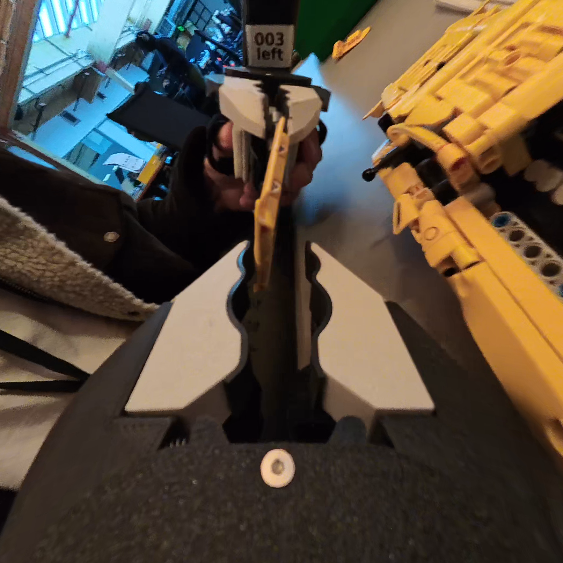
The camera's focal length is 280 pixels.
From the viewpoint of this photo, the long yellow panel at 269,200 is 112mm away.
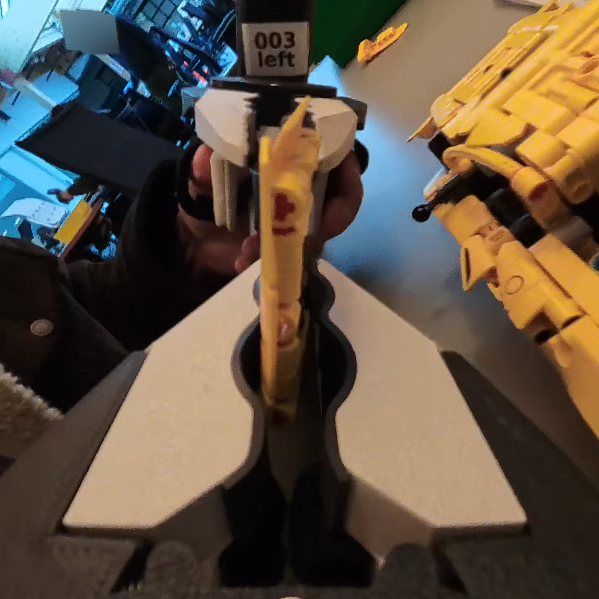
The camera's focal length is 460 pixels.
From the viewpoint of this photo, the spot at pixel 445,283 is 229mm away.
